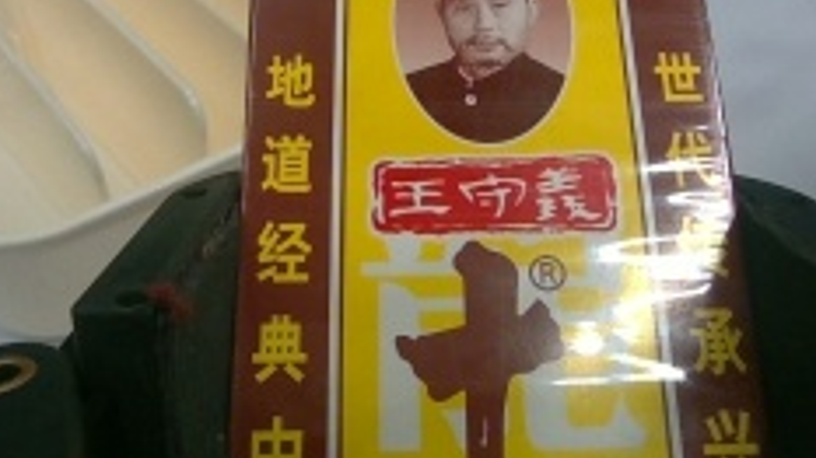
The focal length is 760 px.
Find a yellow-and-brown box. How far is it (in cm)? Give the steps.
Location: (499, 431)
Opposite edges: (246, 237), (733, 237)
Span in the image = 733 - 246 = 487 px
Physical span ~ 5.1 cm
Depth = focal length * physical span / span in the image = 760 * 5.1 / 487 = 8.0 cm
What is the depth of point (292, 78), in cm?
8.6
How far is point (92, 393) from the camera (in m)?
0.06
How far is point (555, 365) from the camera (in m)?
0.07
